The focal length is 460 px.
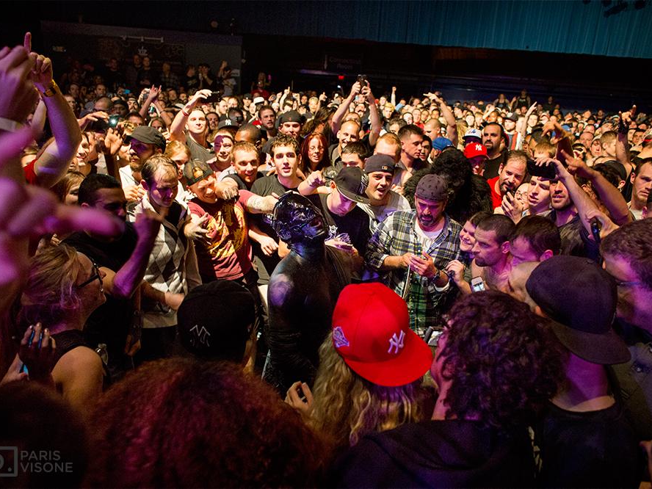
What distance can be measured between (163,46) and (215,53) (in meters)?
1.54

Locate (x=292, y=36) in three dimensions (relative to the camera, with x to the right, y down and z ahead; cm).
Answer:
(-120, -748, 1665)

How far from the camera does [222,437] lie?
92cm

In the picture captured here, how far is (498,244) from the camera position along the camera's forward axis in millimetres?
2463

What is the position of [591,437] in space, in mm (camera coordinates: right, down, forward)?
(760, 551, 1321)

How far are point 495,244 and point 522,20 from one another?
1596 cm

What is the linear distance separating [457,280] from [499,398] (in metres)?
1.47

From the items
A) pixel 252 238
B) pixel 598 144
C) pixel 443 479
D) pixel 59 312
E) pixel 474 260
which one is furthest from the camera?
pixel 598 144

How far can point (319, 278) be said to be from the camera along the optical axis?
2139 millimetres

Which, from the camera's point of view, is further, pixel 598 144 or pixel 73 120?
pixel 598 144

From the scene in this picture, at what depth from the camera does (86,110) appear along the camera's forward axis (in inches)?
327

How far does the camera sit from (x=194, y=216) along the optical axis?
283 cm

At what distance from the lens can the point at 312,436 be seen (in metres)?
1.09

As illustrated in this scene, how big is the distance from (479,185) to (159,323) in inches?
108

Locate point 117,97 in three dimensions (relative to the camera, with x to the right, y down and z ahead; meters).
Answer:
(-4.03, -2.84, 8.95)

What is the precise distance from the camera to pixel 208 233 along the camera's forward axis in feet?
9.26

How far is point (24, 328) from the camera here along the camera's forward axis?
1622 mm

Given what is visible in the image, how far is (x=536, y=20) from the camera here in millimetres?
15354

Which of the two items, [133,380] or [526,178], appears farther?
[526,178]

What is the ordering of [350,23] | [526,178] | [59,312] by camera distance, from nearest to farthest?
1. [59,312]
2. [526,178]
3. [350,23]

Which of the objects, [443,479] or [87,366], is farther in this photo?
[87,366]

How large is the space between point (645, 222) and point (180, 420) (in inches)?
71.5

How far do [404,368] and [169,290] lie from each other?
5.08 feet
